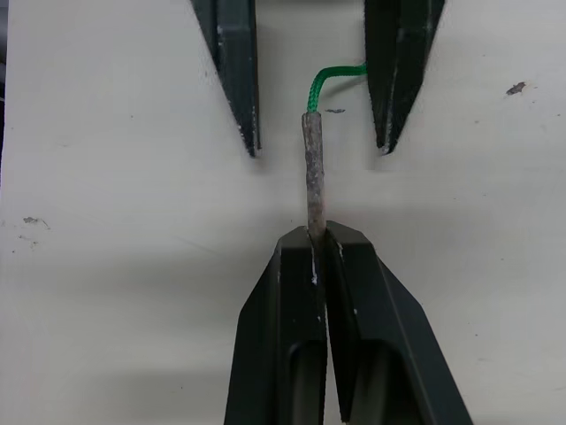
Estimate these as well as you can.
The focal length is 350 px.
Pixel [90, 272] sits 9.8cm from the camera.
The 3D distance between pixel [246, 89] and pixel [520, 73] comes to 9.6cm.
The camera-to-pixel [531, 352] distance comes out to 9.9cm.
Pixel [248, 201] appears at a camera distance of 10.3cm.
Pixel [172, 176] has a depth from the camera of 10.4cm.
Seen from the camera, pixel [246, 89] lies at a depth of 8.4cm.
